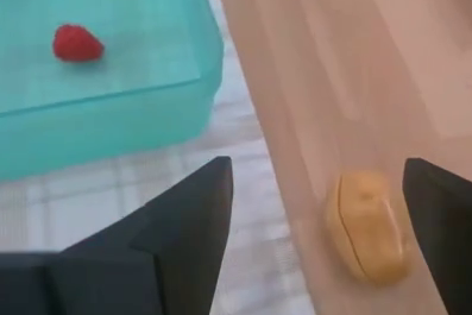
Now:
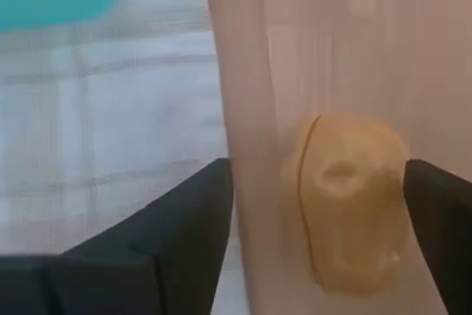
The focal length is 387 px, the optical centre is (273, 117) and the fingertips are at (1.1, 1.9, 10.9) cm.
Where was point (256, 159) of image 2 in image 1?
[304, 215]
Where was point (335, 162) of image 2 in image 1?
[361, 193]
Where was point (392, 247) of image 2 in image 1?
[404, 241]
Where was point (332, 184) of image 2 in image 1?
[363, 204]
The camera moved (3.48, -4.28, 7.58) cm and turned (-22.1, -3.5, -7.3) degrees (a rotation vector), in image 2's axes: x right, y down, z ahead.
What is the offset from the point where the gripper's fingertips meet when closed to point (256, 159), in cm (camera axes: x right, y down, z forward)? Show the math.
Match in image 1: (304, 215)
Lens distortion: small
With the camera's turn undone = (304, 215) rotated by (22.1, 3.5, 7.3) degrees = (324, 68)
Parallax in y = 68 - 159 = -91 px
Pixels from centre = 68 - 117 = -49 px
Depth = (focal length * move down - pixels from centre * move ahead) / parallax = (387 * (-4.28) - (-49) * 7.58) / (-91) = (-1656.36 - (-371.42)) / (-91) = -1284.94 / (-91) = 14.1 cm
Right of the camera = (x - centre x) * depth / focal length = (256 - 273) * 14.1 / 387 = -0.6 cm
Down from the camera = (y - centre y) * depth / focal length = (159 - 117) * 14.1 / 387 = 1.5 cm
Offset = (right, down, depth) - fingertips = (-0.6, 1.5, 14.1) - (1.1, 1.9, 10.9) = (-1.7, -0.4, 3.2) cm
If I closed now, would that point be between the fingertips? no
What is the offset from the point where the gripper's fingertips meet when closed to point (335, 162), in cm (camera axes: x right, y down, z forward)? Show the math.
Match in image 1: (361, 193)
Lens distortion: small
With the camera's turn undone = (361, 193) rotated by (22.1, 3.5, 7.3) degrees = (385, 55)
Parallax in y = 55 - 162 = -107 px
Pixels from centre = 55 - 117 = -62 px
Depth = (focal length * move down - pixels from centre * move ahead) / parallax = (387 * (-4.28) - (-62) * 7.58) / (-107) = (-1656.36 - (-469.96)) / (-107) = -1186.4 / (-107) = 11.1 cm
Right of the camera = (x - centre x) * depth / focal length = (335 - 273) * 11.1 / 387 = 1.8 cm
Down from the camera = (y - centre y) * depth / focal length = (162 - 117) * 11.1 / 387 = 1.3 cm
Offset = (right, down, depth) - fingertips = (1.8, 1.3, 11.1) - (1.1, 1.9, 10.9) = (0.7, -0.6, 0.2) cm
If I closed now, would that point be between the fingertips? yes
